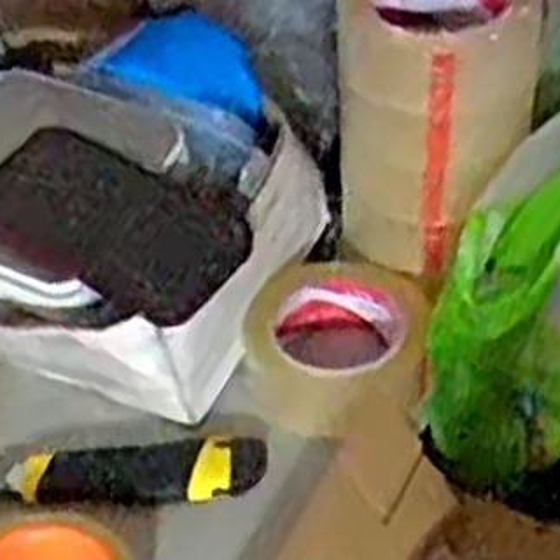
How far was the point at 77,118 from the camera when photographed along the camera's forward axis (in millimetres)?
851

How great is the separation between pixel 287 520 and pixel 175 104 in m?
0.274

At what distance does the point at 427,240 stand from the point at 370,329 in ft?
0.220

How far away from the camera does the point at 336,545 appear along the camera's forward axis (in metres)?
0.750

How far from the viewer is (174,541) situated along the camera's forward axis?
0.722 metres

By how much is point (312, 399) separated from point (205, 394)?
2.52 inches

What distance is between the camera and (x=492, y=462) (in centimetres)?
98.2

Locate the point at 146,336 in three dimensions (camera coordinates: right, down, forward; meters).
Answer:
(-0.076, 0.032, 0.750)

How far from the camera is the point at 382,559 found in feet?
2.459

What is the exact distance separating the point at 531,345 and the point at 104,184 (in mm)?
306

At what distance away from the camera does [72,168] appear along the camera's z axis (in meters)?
0.823

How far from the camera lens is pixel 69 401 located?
0.848m

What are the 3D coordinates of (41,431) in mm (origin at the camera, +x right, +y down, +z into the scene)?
(-156, 99, 856)

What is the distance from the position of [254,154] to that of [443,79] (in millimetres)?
130

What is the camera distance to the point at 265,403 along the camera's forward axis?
2.575 feet

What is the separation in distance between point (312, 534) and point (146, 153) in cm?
25.6

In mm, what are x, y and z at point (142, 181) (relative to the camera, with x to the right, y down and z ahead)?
(-84, -60, 812)

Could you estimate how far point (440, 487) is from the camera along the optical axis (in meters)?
0.776
